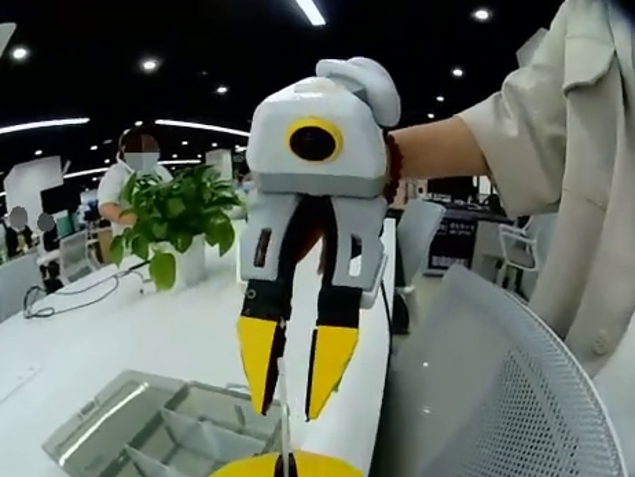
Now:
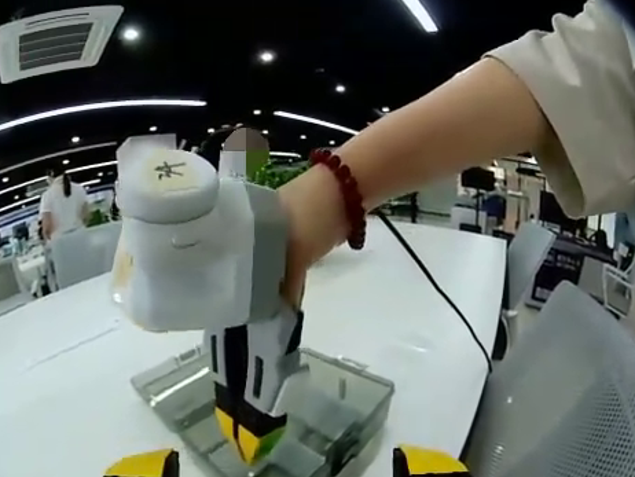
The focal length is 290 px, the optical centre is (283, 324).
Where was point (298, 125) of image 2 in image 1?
[180, 132]
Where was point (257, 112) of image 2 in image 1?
[139, 123]
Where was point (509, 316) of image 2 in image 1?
[406, 292]
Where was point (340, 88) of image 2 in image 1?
[222, 90]
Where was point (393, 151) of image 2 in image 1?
moved
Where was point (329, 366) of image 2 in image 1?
[219, 395]
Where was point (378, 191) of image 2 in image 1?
moved
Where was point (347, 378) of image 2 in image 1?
[241, 405]
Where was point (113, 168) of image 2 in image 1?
[2, 200]
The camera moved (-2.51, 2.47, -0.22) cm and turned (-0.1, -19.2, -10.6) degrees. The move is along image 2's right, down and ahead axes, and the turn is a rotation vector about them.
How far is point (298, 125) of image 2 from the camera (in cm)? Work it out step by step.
Same point in image 1: (180, 132)
Lens distortion: too large to triangulate
Estimated depth ≈ 472.0 cm
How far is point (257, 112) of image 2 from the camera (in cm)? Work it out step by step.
Same point in image 1: (139, 123)
Lens distortion: too large to triangulate
Estimated depth ≈ 433.7 cm
